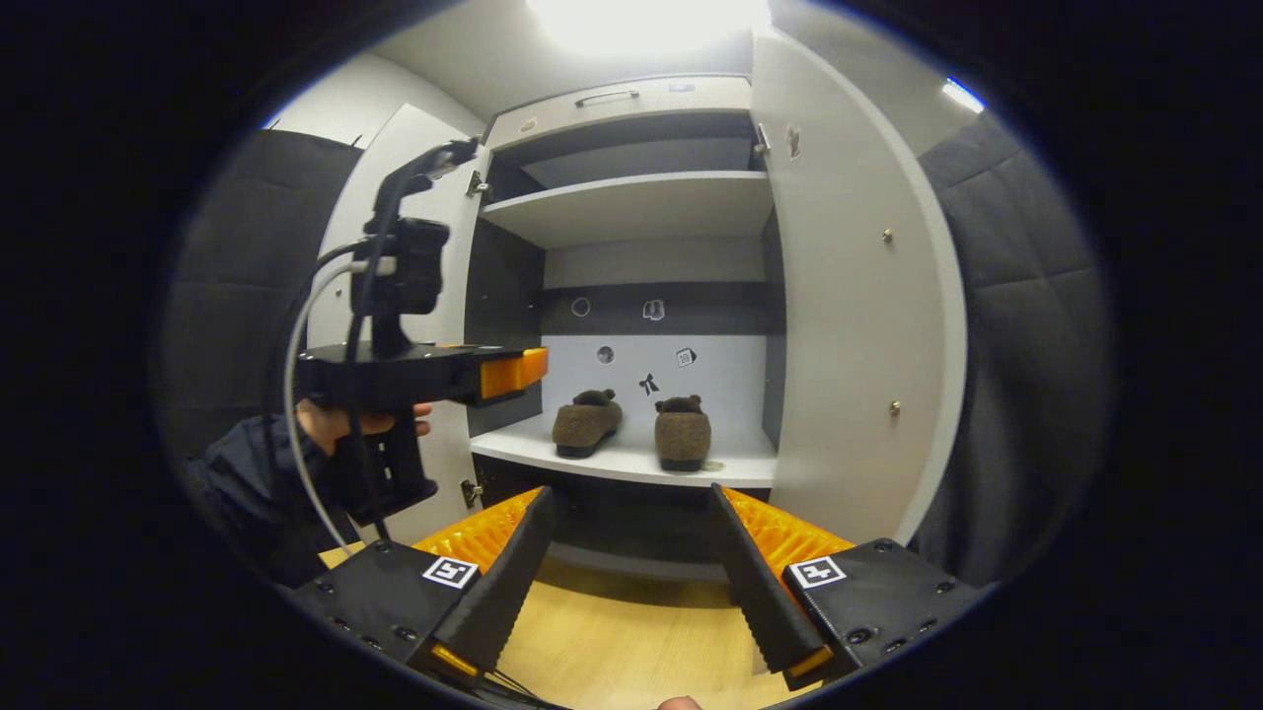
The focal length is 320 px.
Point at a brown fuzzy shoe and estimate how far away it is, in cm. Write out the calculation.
Location: (682, 427)
Edges: (655, 432), (710, 432)
Size in pixels = 710 - 655 = 55 px
Real size ≈ 7.1 cm
Depth = focal length · real size / size in pixels = 320 · 7.1 / 55 = 41.3 cm
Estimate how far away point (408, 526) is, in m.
0.300
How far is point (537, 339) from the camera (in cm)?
69.0
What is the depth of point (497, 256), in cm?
52.6
